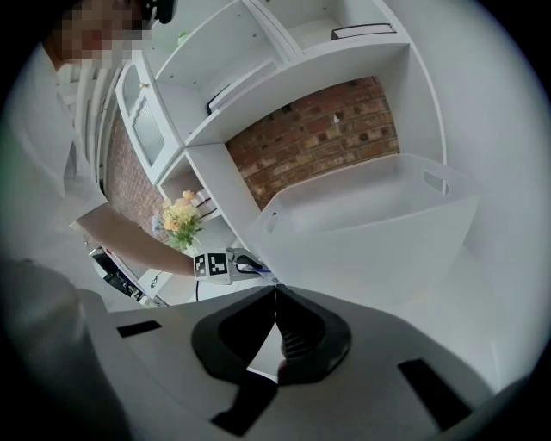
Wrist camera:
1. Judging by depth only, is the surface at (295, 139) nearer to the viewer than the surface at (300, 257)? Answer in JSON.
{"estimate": false}
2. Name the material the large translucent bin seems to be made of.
Plastic
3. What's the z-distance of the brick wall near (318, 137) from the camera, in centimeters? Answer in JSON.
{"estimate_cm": 48.8}
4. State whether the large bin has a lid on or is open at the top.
Open at the top
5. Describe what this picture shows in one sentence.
A fisheye view past a black gripper shows a translucent white bin in front of white shelving against brickwork, with a person reaching in from the left near some flowers.
